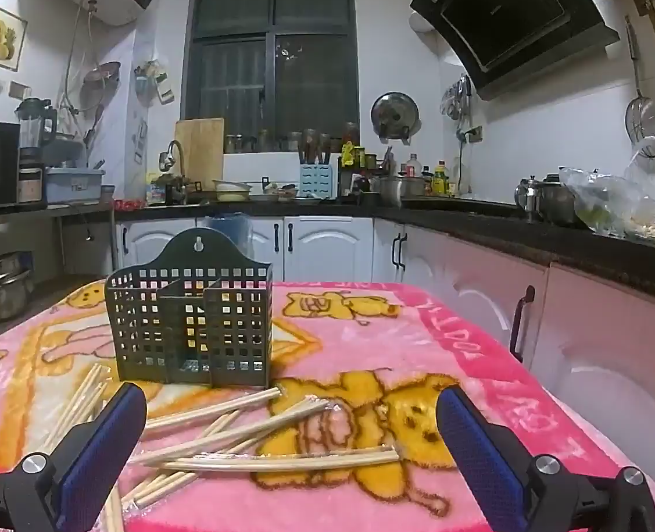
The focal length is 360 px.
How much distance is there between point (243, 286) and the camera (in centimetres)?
40.0

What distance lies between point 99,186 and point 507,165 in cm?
188.5

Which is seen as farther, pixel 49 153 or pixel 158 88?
pixel 158 88

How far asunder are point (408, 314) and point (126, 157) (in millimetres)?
1880

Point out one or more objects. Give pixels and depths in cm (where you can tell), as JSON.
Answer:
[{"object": "dark window", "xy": [275, 56]}, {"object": "black worktop", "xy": [499, 222], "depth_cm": 52.9}]

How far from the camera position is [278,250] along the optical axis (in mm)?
1620

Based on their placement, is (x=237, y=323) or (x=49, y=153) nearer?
(x=237, y=323)

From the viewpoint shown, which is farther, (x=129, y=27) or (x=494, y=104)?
(x=129, y=27)

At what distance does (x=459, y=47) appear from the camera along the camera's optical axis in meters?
1.34

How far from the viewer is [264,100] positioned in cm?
213.5

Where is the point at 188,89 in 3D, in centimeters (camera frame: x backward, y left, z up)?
(-205.0, 89.7, 120.3)

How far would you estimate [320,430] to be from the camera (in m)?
0.28

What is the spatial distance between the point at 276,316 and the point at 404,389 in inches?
11.33

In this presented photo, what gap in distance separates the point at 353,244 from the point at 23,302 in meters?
1.38

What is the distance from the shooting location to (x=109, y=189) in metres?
1.55

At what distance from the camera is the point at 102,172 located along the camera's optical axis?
4.648 feet

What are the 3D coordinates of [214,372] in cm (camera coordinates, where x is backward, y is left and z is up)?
(-34.3, 11.5, -11.0)

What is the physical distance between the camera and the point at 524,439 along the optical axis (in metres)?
0.26
